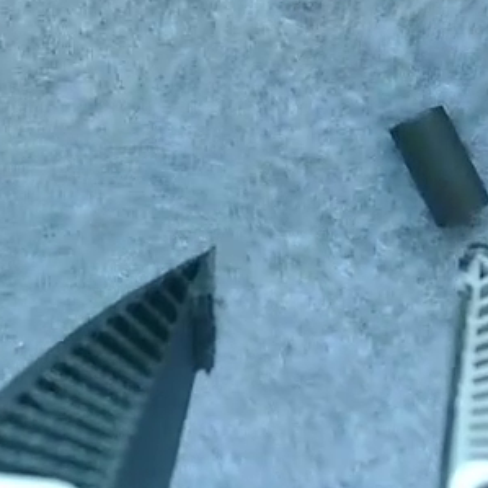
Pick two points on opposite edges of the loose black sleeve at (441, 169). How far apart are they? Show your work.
Actual size ≈ 1.8 cm
Endpoints: (414, 184), (469, 155)
Size in the image = √((469 − 414)² + (184 − 155)²) = 62 px
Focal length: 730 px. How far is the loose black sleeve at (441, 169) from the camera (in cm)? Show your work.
Depth = focal length × actual size ÷ size in the image = 730 × 1.8 ÷ 62 = 21.2 cm
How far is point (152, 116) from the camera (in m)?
0.248
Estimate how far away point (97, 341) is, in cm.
10.0
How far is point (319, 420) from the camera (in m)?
0.240
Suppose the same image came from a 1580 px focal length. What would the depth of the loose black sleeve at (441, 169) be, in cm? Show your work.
Depth = focal length × actual size ÷ size in the image = 1580 × 1.8 ÷ 62 = 45.9 cm
